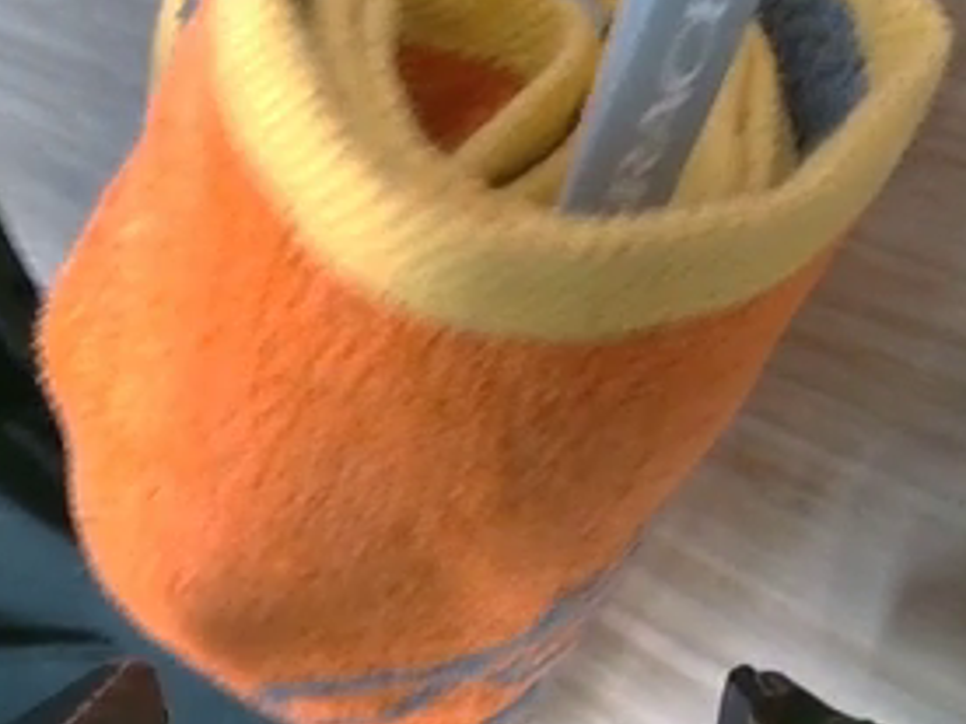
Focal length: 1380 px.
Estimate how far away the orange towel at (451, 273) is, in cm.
11.1
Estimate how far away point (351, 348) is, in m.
0.102
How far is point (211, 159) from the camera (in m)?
0.101
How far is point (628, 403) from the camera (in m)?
0.104
